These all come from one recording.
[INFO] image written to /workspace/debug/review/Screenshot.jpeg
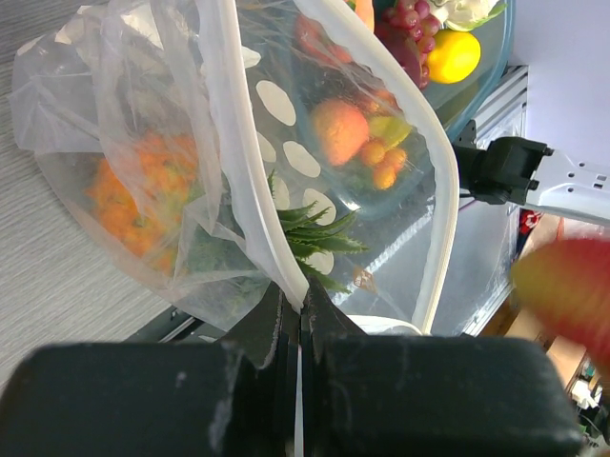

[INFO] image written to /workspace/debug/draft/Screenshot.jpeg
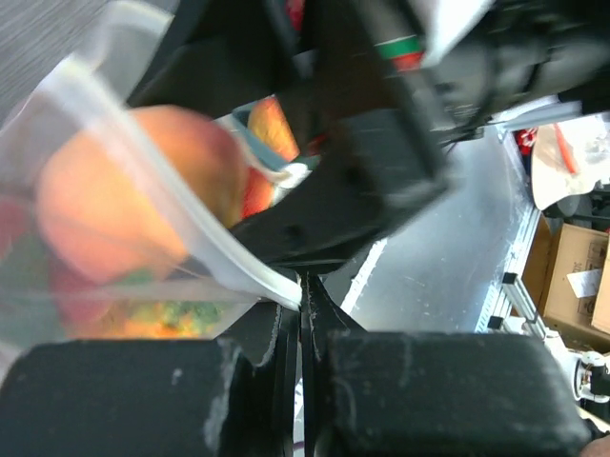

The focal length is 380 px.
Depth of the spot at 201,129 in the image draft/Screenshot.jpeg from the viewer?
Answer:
Approximately 0.146 m
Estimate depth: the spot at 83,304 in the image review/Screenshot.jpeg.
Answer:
Approximately 0.308 m
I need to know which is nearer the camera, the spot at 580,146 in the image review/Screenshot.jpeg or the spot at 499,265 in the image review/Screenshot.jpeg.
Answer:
The spot at 580,146 in the image review/Screenshot.jpeg
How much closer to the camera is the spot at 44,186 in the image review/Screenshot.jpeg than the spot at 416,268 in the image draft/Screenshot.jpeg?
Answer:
0.351 m
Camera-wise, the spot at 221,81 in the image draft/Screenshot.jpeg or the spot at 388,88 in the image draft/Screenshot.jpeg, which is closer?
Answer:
The spot at 388,88 in the image draft/Screenshot.jpeg
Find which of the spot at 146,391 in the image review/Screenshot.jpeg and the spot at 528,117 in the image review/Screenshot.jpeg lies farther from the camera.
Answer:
The spot at 528,117 in the image review/Screenshot.jpeg
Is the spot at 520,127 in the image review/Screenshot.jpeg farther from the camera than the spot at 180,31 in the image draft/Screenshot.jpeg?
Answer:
Yes
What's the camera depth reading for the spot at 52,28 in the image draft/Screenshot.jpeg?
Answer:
Approximately 0.297 m
